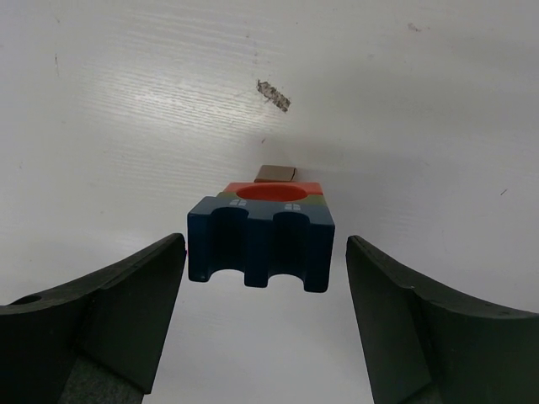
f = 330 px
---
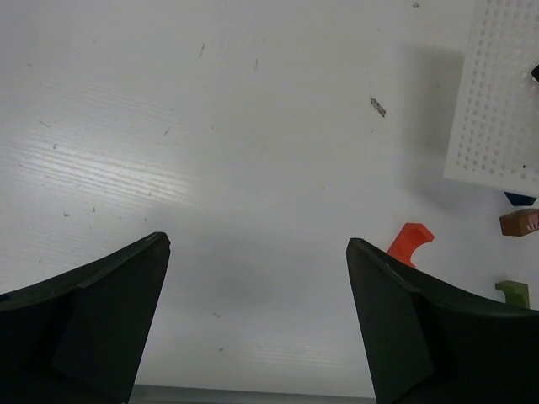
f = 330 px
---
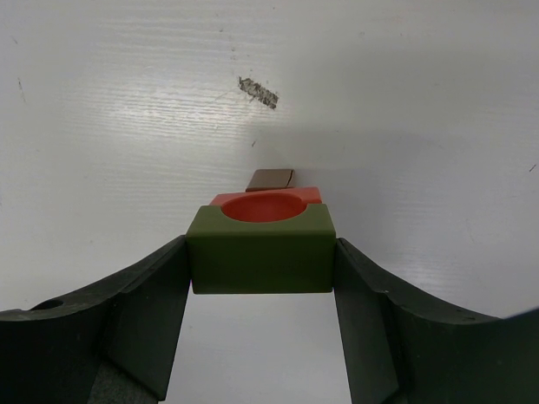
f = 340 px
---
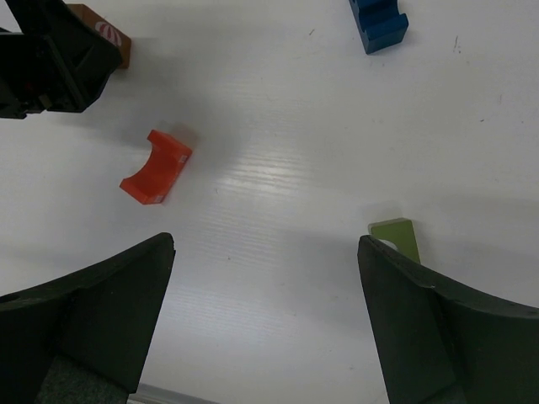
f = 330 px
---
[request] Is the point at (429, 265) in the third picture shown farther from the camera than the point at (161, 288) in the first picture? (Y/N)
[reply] Y
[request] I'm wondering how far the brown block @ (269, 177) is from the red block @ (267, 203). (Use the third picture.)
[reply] 6.5 cm
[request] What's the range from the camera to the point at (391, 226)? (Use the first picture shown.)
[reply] 28.4 cm
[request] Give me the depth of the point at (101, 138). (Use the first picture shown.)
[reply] 27.4 cm
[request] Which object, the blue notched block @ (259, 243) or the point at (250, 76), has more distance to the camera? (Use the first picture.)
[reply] the point at (250, 76)
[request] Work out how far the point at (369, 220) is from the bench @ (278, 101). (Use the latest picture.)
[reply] 12.8 cm
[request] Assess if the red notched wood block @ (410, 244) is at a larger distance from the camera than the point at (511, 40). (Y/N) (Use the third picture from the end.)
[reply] Y
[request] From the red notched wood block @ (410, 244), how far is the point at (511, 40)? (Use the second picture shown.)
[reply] 25.2 cm
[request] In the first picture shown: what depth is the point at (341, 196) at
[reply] 27.9 cm
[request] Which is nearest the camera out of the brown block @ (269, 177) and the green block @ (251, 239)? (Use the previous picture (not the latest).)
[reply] the green block
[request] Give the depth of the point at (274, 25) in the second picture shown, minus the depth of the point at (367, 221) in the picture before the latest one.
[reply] 14.0 cm
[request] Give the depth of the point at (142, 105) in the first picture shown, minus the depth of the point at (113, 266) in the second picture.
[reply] 16.6 cm
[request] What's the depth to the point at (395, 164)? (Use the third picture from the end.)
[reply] 45.5 cm
